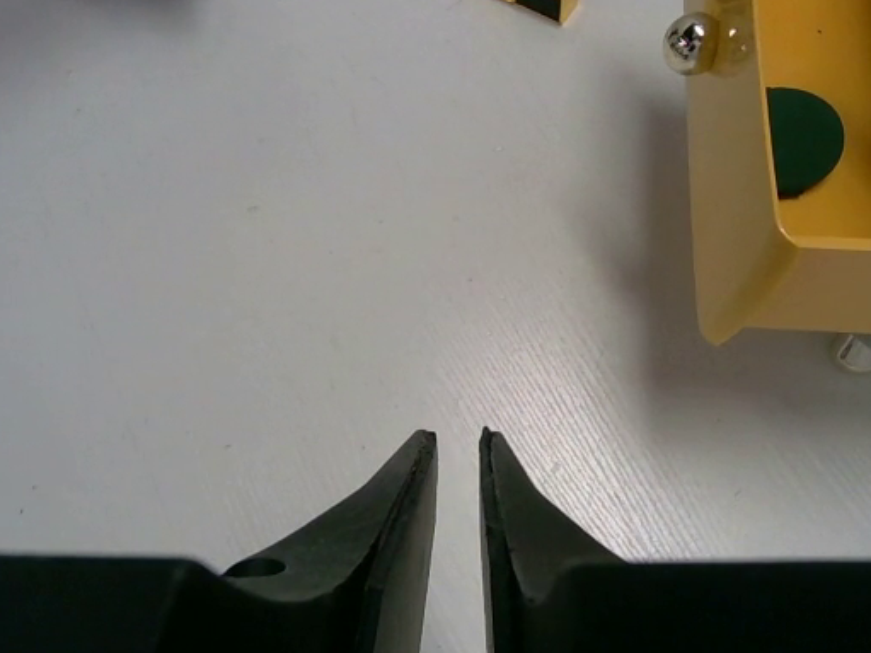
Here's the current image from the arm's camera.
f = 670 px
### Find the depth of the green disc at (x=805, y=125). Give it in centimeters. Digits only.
28.1

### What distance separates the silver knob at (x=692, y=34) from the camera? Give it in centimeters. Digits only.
25.6

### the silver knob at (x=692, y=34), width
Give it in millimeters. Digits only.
20

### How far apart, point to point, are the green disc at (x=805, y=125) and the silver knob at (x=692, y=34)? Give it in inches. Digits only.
2.6

